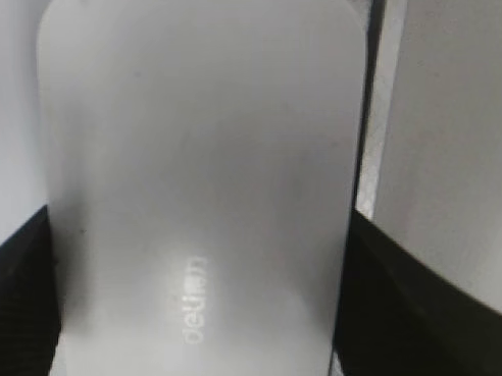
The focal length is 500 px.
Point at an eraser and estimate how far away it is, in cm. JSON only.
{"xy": [198, 128], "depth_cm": 9.4}
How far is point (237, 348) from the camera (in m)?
0.109
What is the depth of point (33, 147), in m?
0.145
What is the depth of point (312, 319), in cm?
10.6
